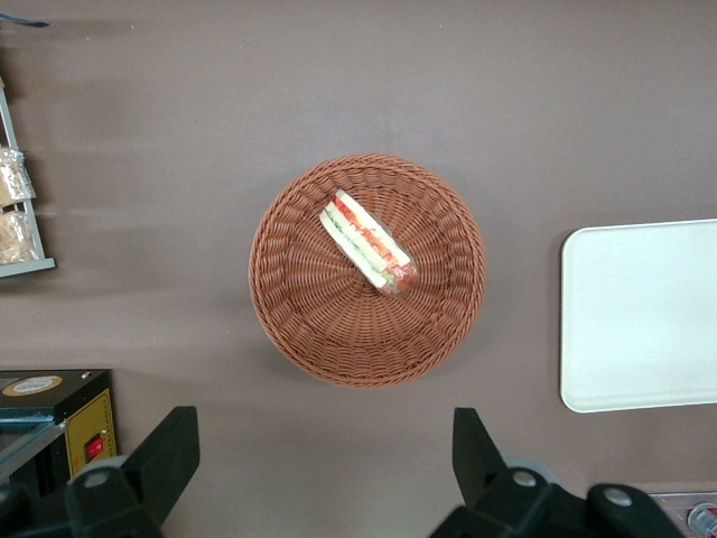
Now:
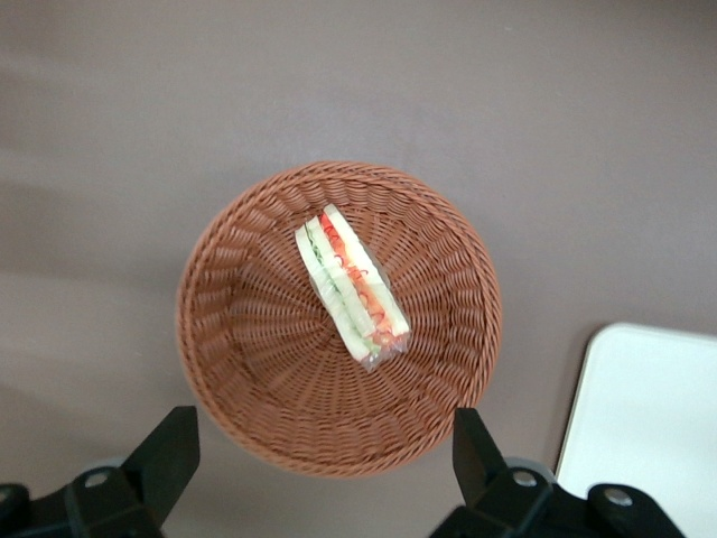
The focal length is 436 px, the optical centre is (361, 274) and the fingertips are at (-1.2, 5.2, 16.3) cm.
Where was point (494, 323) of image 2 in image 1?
[478, 247]
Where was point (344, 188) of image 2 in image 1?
[346, 176]
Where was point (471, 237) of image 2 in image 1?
[445, 188]
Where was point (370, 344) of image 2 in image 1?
[386, 275]
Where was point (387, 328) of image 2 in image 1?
[395, 263]
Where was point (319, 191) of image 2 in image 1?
[329, 182]
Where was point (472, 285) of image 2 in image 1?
[455, 223]
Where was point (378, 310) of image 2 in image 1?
[387, 252]
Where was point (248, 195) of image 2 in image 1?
[280, 197]
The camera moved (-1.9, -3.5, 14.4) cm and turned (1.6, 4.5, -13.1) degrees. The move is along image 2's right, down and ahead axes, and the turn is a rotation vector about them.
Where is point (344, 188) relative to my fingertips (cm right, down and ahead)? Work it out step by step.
Same point in image 1: (346, 176)
Lens distortion: small
Corrected for the turn = (346, 176) rotated by (-1.6, -4.5, 13.1) degrees = (333, 184)
Parallax in x = 333 - 344 = -11 px
Pixels from centre = 333 - 361 = -28 px
Depth = (focal length * move right - pixels from centre * move ahead) / parallax = (436 * (-1.9) - (-28) * 14.4) / (-11) = (-828.4 - (-403.2)) / (-11) = -425.2 / (-11) = 38.7 cm
Right of the camera = (x - centre x) * depth / focal length = (344 - 361) * 38.7 / 436 = -1.5 cm
Down from the camera = (y - centre y) * depth / focal length = (188 - 274) * 38.7 / 436 = -7.6 cm
From the fingertips = (right, down, depth) - fingertips = (-1.5, -7.6, 38.7) - (-1.2, 5.2, 16.3) = (-0.3, -12.8, 22.4) cm
Between the fingers? no
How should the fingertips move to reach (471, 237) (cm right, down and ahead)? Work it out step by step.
Same point in image 1: (445, 188)
Lens distortion: small
Corrected for the turn = (445, 188) rotated by (-1.6, -4.5, 13.1) degrees = (425, 219)
Parallax in x = 425 - 471 = -46 px
Pixels from centre = 425 - 361 = 64 px
Depth = (focal length * move right - pixels from centre * move ahead) / parallax = (436 * (-1.9) - 64 * 14.4) / (-46) = (-828.4 - 921.6) / (-46) = -1750 / (-46) = 38.0 cm
Right of the camera = (x - centre x) * depth / focal length = (471 - 361) * 38.0 / 436 = 9.6 cm
Down from the camera = (y - centre y) * depth / focal length = (237 - 274) * 38.0 / 436 = -3.2 cm
From the fingertips = (right, down, depth) - fingertips = (9.6, -3.2, 38.0) - (-1.2, 5.2, 16.3) = (10.8, -8.4, 21.7) cm
Between the fingers? no
